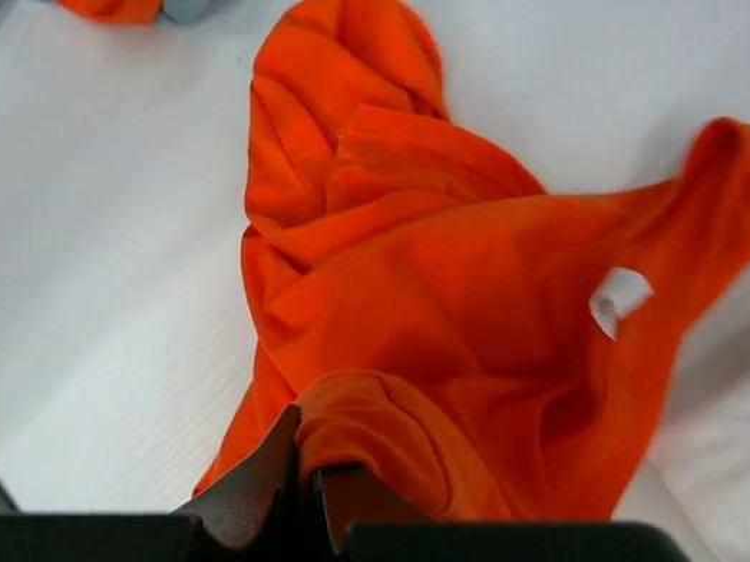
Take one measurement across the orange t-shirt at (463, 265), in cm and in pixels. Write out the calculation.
True size ≈ 22.0 cm
Endpoints: (243, 237), (714, 298)
Apparent size = sqrt((714 - 243)^2 + (298 - 237)^2) = 475 px
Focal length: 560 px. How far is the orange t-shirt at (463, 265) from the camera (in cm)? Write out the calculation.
Depth = focal length * true size / apparent size = 560 * 22.0 / 475 = 25.9 cm
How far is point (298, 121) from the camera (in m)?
0.29
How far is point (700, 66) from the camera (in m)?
0.29
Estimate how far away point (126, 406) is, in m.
0.33
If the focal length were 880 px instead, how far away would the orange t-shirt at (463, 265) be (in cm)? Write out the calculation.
Depth = focal length * true size / apparent size = 880 * 22.0 / 475 = 40.8 cm
